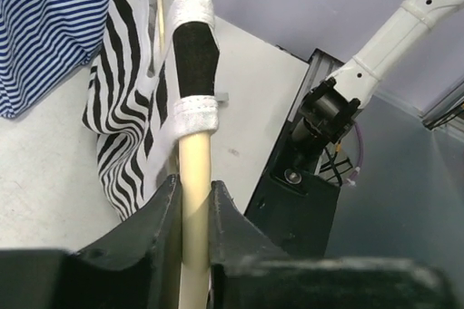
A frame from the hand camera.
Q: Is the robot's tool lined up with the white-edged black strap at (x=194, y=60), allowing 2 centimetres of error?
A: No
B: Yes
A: A: No
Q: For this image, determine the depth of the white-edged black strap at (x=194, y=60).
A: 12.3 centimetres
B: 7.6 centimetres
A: A: 12.3 centimetres
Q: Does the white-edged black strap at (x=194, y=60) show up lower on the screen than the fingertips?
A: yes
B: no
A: B: no
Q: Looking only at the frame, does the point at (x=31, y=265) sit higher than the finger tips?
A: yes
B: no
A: B: no
